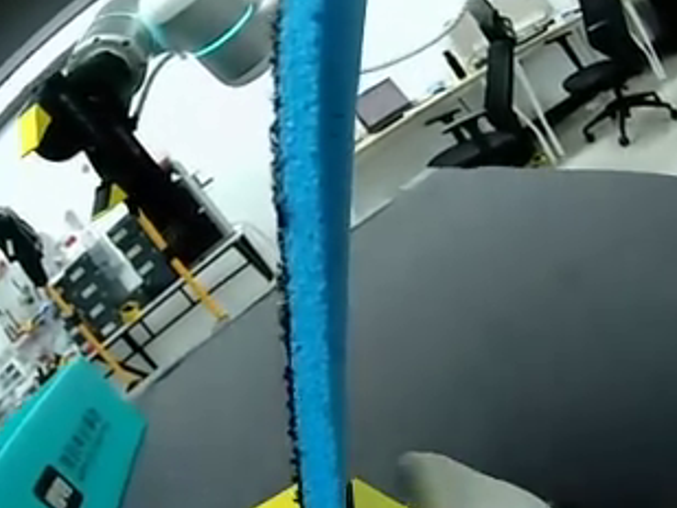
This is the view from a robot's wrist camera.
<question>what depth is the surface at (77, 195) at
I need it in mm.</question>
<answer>About 2912 millimetres from the camera.</answer>
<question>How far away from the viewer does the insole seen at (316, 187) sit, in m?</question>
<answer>The camera is 0.053 metres from the insole seen at (316, 187).</answer>
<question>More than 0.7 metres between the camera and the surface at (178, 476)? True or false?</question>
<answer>false</answer>
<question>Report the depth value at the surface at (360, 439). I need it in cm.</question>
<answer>That's 32.8 centimetres.</answer>
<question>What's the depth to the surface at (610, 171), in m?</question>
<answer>Close to 0.445 metres.</answer>
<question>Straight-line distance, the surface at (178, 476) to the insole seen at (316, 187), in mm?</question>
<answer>Just about 493 millimetres.</answer>
